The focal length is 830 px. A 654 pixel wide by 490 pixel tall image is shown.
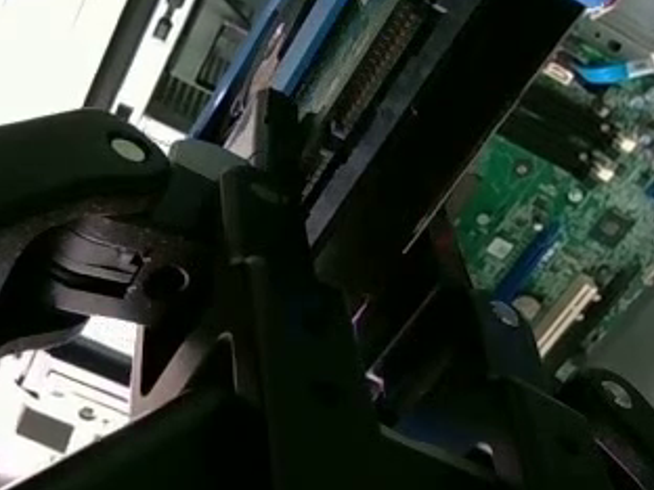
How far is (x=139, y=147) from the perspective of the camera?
0.358 ft

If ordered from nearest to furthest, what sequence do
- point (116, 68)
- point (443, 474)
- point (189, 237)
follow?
point (443, 474) < point (189, 237) < point (116, 68)

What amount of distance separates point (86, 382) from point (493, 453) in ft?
1.03

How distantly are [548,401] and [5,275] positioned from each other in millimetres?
66

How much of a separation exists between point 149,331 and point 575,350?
19.08 inches

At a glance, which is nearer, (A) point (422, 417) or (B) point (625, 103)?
(A) point (422, 417)

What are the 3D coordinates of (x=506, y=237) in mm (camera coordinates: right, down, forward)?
(110, -5, 518)

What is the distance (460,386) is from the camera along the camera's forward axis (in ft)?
0.38

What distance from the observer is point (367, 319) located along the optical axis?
13.7cm

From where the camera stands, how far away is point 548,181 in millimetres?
499

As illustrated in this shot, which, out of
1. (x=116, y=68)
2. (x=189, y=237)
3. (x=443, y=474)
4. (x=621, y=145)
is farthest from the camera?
(x=621, y=145)

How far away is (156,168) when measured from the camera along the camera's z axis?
0.354 feet

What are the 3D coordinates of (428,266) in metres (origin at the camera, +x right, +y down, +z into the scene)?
(0.016, 0.003, 0.133)

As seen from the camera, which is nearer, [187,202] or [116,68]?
[187,202]

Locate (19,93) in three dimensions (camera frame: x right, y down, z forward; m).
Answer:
(-0.185, -0.091, 0.487)

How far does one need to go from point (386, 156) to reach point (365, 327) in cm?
3.0

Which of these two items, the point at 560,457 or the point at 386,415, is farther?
the point at 386,415

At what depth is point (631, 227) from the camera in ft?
1.69

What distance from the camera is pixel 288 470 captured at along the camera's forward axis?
7.4 cm

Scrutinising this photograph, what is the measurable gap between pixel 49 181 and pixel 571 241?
46.3 centimetres

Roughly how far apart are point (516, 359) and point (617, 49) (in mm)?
399

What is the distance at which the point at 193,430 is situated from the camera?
8.0cm

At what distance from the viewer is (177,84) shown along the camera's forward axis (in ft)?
1.07
